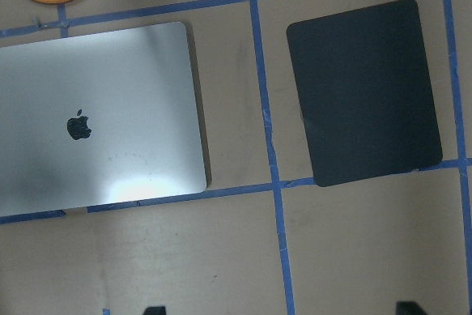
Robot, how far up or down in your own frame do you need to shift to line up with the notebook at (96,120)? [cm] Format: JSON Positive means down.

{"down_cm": -9.3}

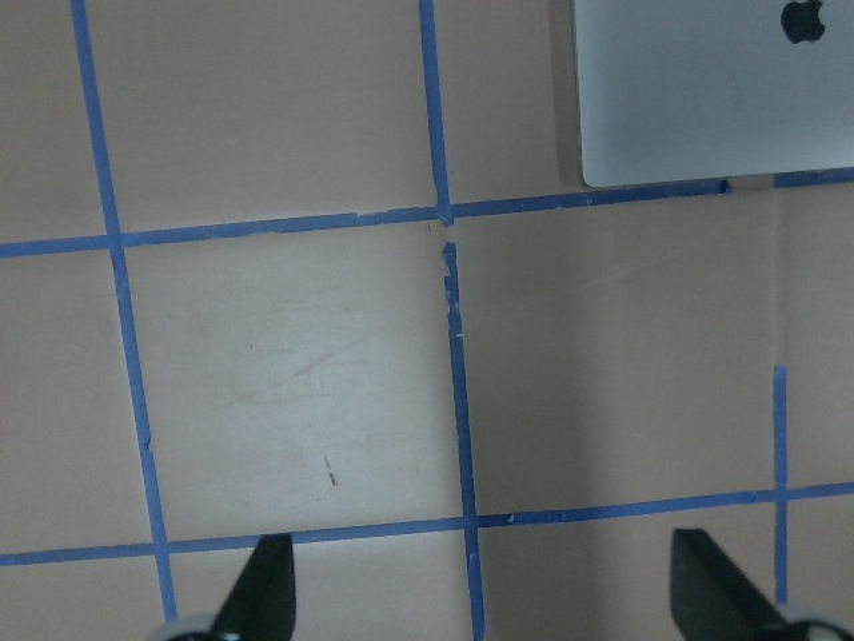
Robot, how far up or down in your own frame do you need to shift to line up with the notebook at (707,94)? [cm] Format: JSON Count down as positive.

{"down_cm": -18.3}

